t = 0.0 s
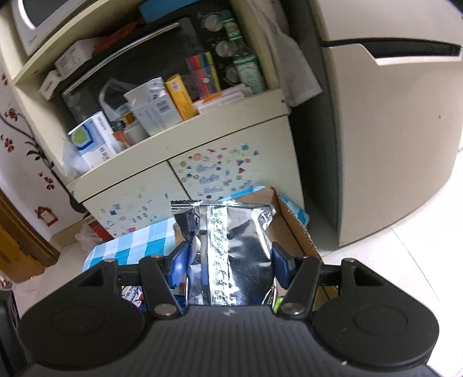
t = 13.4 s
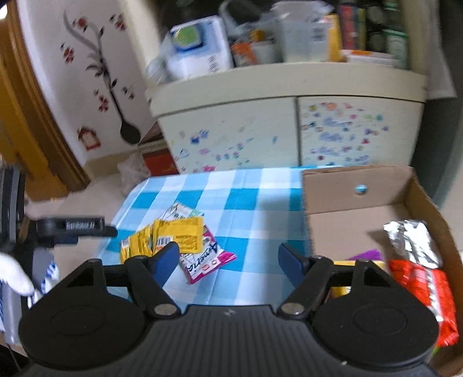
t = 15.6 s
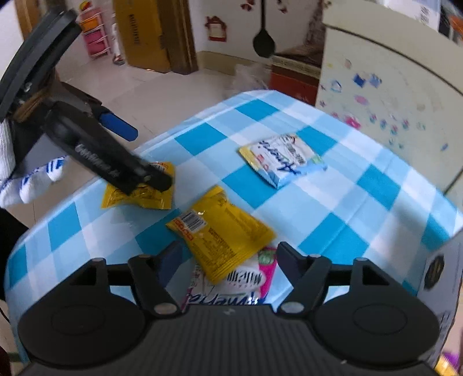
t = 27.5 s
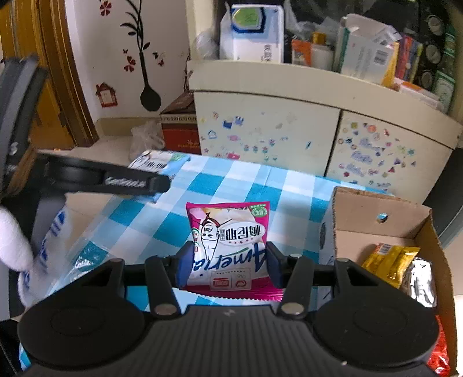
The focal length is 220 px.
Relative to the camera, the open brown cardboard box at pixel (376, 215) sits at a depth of 26.3 centimeters.
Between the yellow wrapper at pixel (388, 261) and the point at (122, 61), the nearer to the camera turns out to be the yellow wrapper at pixel (388, 261).
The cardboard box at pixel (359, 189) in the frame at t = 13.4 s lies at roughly 27.3 centimeters from the camera.
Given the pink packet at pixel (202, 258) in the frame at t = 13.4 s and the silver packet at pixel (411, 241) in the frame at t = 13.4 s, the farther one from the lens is the pink packet.
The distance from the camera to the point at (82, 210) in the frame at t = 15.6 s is 22.5 centimeters.
